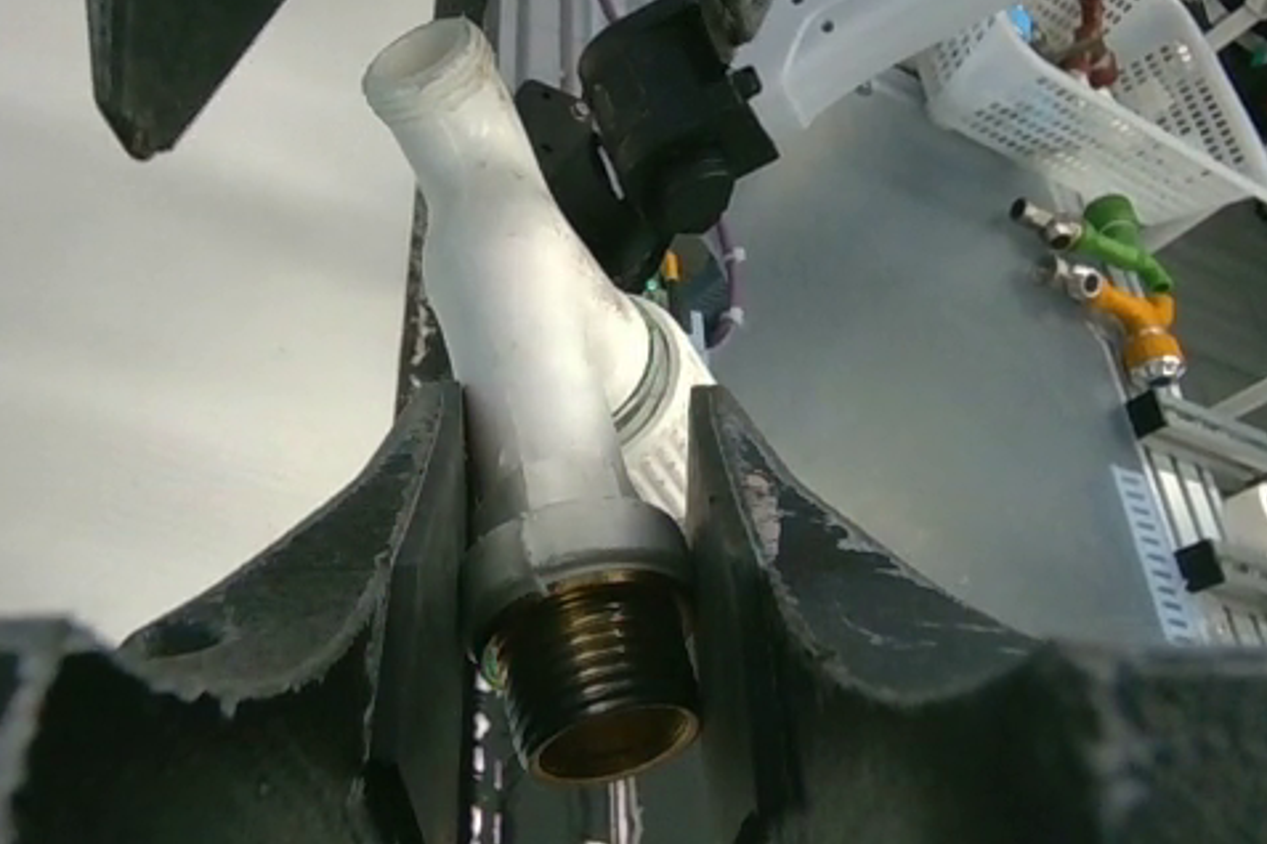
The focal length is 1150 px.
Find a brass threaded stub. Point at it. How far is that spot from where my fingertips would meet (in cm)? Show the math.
Where the fingertips would meet: at (585, 402), depth ~ 14.9 cm
Brass threaded stub: at (593, 651), depth ~ 11.4 cm
Ahead = object depth - fingertip depth = 11.4 - 14.9 = -3.5 cm
Right of the fingertips ~ 0.1 cm
Down from the fingertips ~ 2.0 cm
Distance = sqrt(ahead**2 + right**2 + down**2) = sqrt((-3.5)**2 + 0.1**2 + 2.0**2) = 4.0 cm
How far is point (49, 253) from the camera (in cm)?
43.8
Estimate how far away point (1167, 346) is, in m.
0.84
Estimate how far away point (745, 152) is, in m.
0.49
